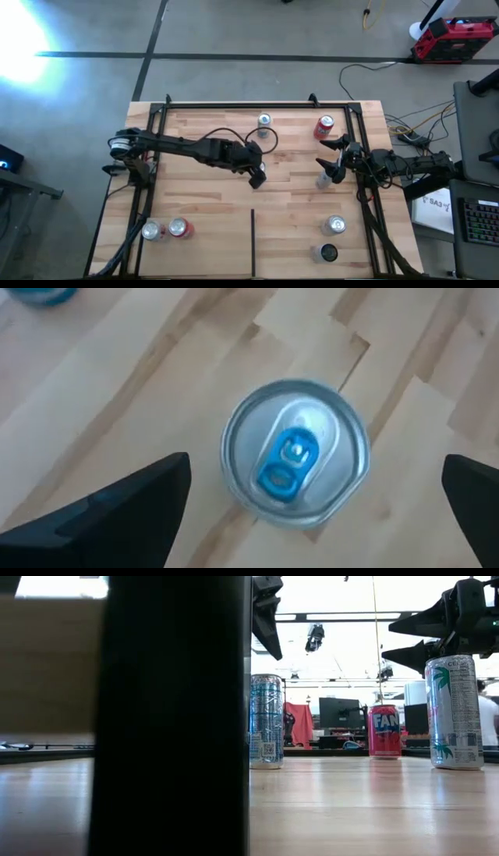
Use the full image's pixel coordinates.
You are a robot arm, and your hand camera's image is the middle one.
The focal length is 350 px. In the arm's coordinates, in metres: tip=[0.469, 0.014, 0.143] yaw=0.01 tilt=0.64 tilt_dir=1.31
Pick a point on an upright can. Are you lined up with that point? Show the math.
Upright can: at (295, 452)
Spot straight below the gripper: (313, 470)
Gap right in the picture ≈ -0.006 m
Gap up in the picture ≈ 0.006 m
Picture right, in the arm's axes = (cos(yaw), sin(yaw)) = (cos(0.01), sin(0.01)) = (1.000, 0.010)
Picture up, in the arm's axes = (-sin(yaw), cos(yaw)) = (-0.010, 1.000)
Move = gap right * picture right + gap up * picture up = -0.006 * (1.000, 0.010) + 0.006 * (-0.010, 1.000) = (-0.006, 0.006) m
Target = tip + move = (0.469, 0.014) + (-0.006, 0.006) = (0.463, 0.020) m
Distance to move = sqrt((-0.006)^2 + 0.006^2) = 0.008 m
Lined up (within 0.02 m)? 0.008 < 0.02, so yes
